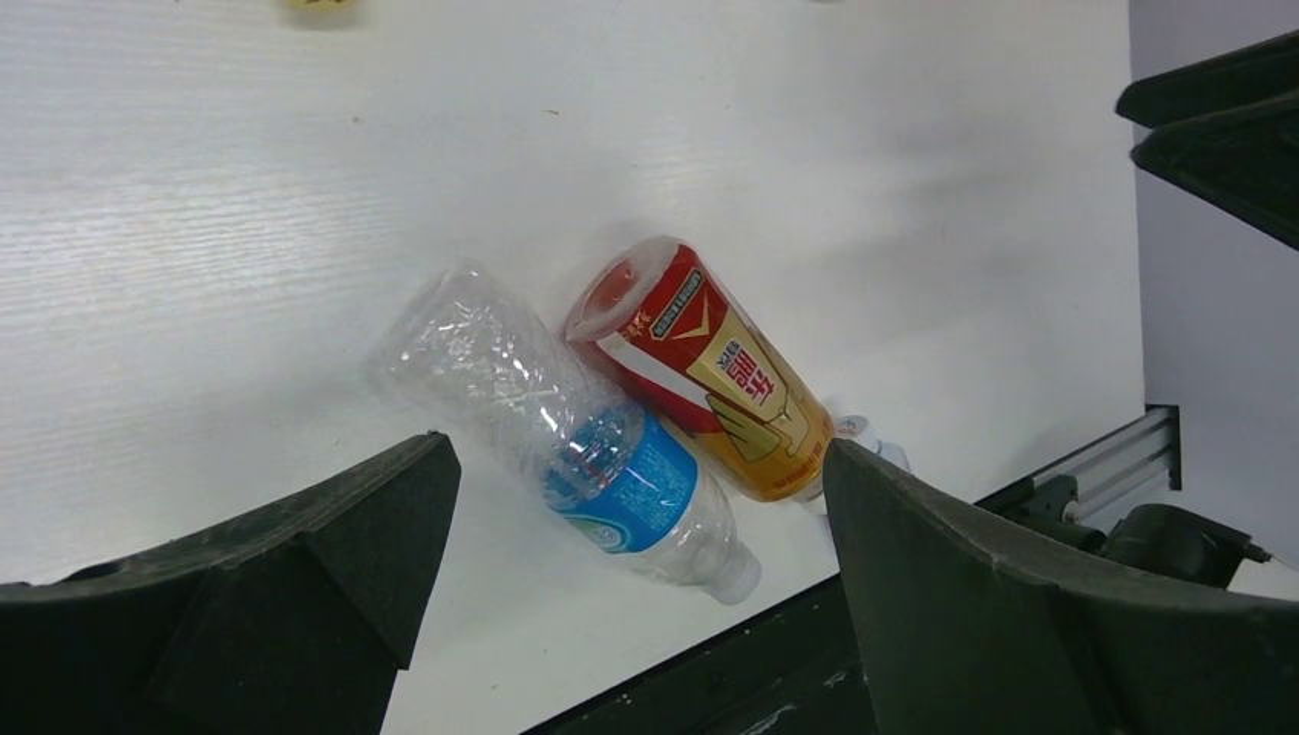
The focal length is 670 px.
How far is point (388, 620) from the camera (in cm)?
11.4
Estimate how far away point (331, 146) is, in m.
0.276
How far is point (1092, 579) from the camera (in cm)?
7.1
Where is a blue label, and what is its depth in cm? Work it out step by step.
Position in the image: (628, 516)
Endpoints: (582, 530), (674, 438)
Apparent span = sqrt((674 - 582)^2 + (530 - 438)^2) = 130 px
Physical span ≈ 5.9 cm
Distance = focal length * physical span / apparent span = 670 * 5.9 / 130 = 30.4 cm
